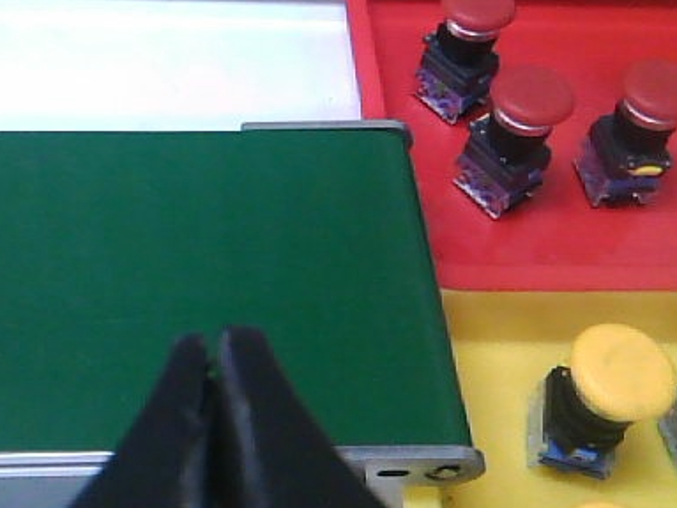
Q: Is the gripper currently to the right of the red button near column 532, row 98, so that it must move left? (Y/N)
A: N
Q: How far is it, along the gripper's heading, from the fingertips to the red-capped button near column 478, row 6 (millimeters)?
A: 346 mm along the approach axis.
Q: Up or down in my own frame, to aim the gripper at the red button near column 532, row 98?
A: The gripper should go down.
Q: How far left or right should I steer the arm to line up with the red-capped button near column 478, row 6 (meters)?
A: Roughly 0.129 m to the right.
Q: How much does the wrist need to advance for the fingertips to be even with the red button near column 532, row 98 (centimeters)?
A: 29.0 cm.
